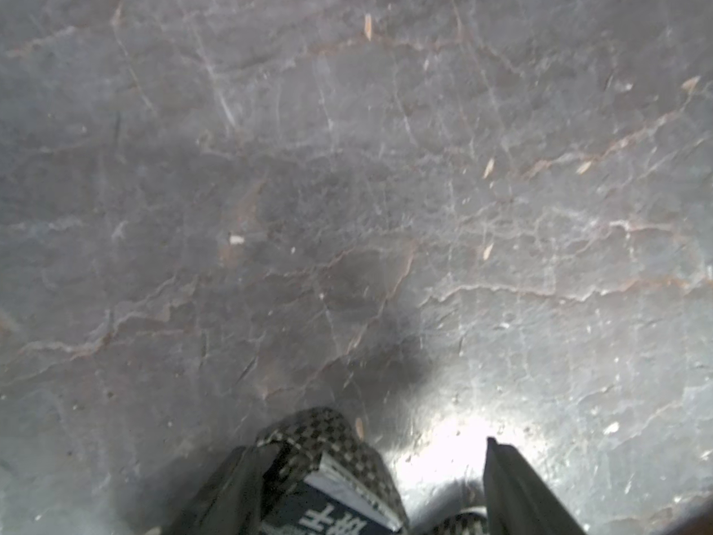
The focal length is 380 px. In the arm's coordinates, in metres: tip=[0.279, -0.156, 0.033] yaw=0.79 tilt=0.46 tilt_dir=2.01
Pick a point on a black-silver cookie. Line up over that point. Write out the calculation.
Black-silver cookie: at (323, 523)
Where the gripper would land: (360, 451)
Gap right in the image ≈ -0.011 m
Gap up in the image ≈ -0.012 m
Image right, in the arm's axes = (cos(yaw), sin(yaw)) = (cos(0.79), sin(0.79)) = (0.704, 0.710)
Image up, in the arm's axes = (-sin(yaw), cos(yaw)) = (-0.710, 0.704)
Move = gap right × image right + gap up × image up = -0.011 × (0.704, 0.710) + (-0.012) × (-0.710, 0.704) = (0.001, -0.016) m
New position = tip + move = (0.279, -0.156) + (0.001, -0.016) = (0.280, -0.172) m
Length of the move = √(0.001² + (-0.016)²) = 0.016 m
Already lined up (within 0.02 m)? 0.016 < 0.02, so yes
